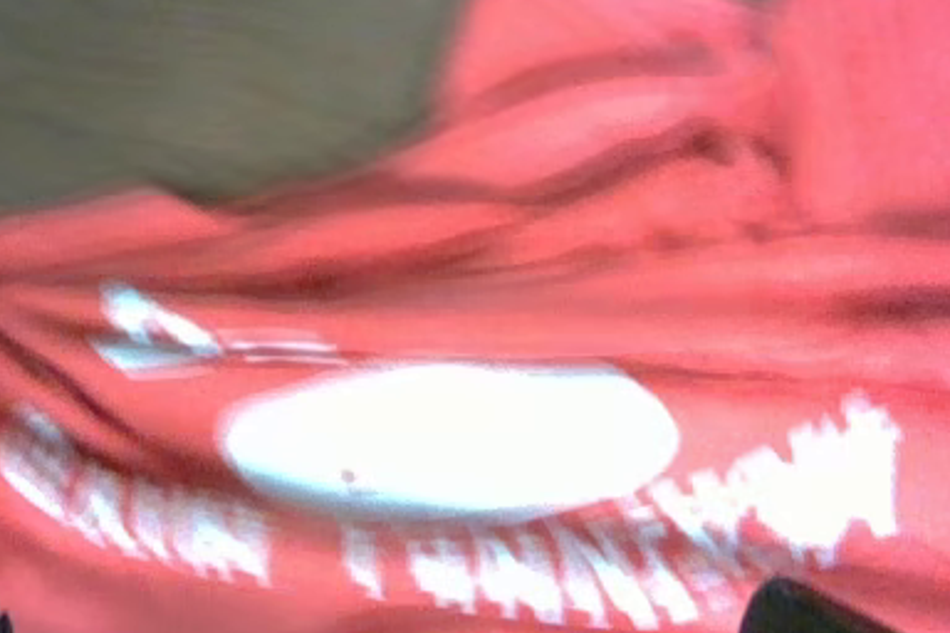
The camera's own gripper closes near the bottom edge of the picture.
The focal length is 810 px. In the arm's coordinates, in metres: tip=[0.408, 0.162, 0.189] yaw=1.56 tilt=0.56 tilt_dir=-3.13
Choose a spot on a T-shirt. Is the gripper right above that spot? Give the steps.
T-shirt: pixel (379, 443)
Spot straight below the gripper: (377, 492)
Offset right in the image ~ 0.001 m
Offset up in the image ~ 0.017 m
Image right, in the arm's axes = (cos(yaw), sin(yaw)) = (cos(1.56), sin(1.56)) = (0.011, 1.000)
Image up, in the arm's axes = (-sin(yaw), cos(yaw)) = (-1.000, 0.011)
Move = offset right * image right + offset up * image up = 0.001 * (0.011, 1.000) + 0.017 * (-1.000, 0.011) = (-0.017, 0.001) m
Target = tip + move = (0.408, 0.162) + (-0.017, 0.001) = (0.391, 0.163) m
Length of the move = sqrt((-0.017)**2 + 0.001**2) = 0.017 m
Lined up (within 0.02 m)? 0.017 < 0.02, so yes
